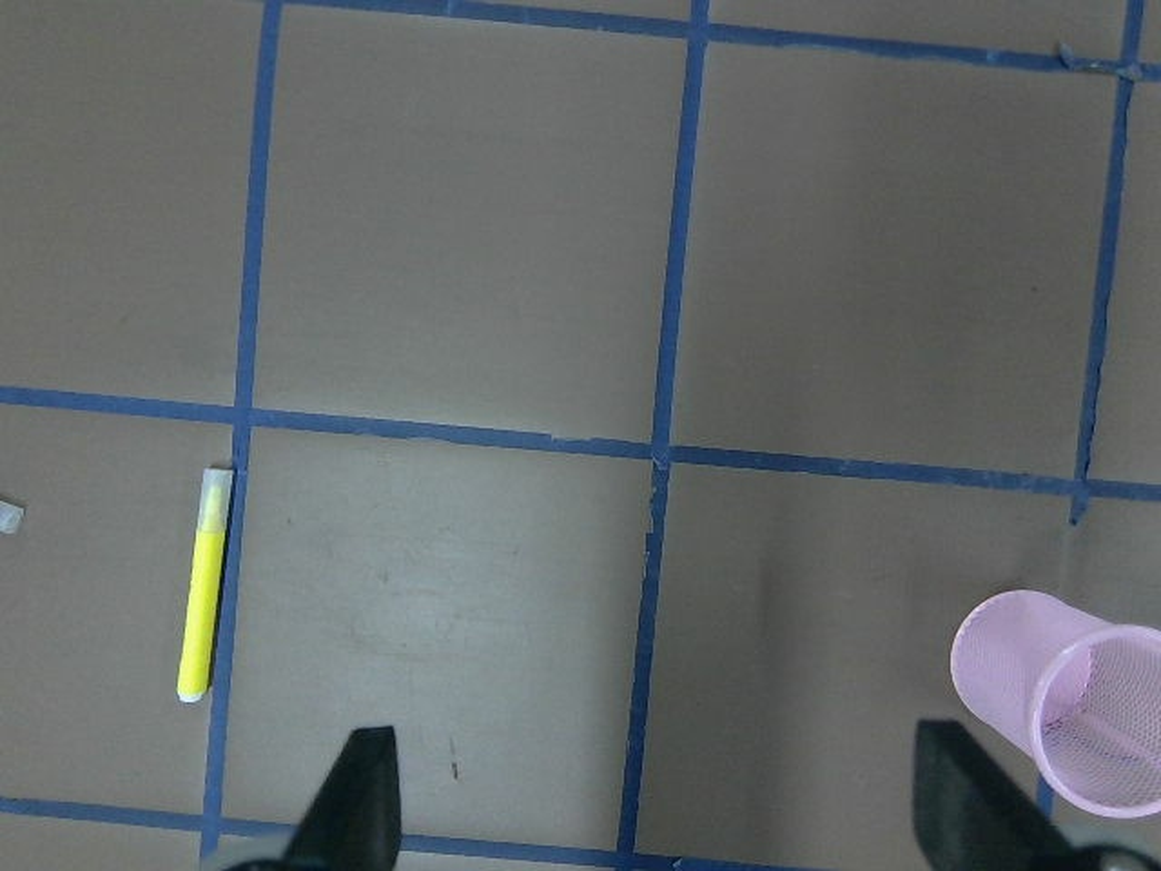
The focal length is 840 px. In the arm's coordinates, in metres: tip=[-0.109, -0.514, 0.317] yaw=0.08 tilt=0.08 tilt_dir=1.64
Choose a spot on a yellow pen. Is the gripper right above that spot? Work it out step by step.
Yellow pen: at (214, 479)
Spot straight below the gripper: (607, 522)
Gap right in the picture ≈ -0.222 m
Gap up in the picture ≈ 0.026 m
Picture right, in the arm's axes = (cos(yaw), sin(yaw)) = (cos(0.08), sin(0.08)) = (0.997, 0.080)
Picture up, in the arm's axes = (-sin(yaw), cos(yaw)) = (-0.080, 0.997)
Move = gap right × picture right + gap up × picture up = -0.222 × (0.997, 0.080) + 0.026 × (-0.080, 0.997) = (-0.223, 0.008) m
Goal = tip + move = (-0.109, -0.514) + (-0.223, 0.008) = (-0.332, -0.506) m
Length of the move = √((-0.223)² + 0.008²) = 0.223 m
Lined up (within 0.02 m)? 0.223 ≥ 0.02, so no
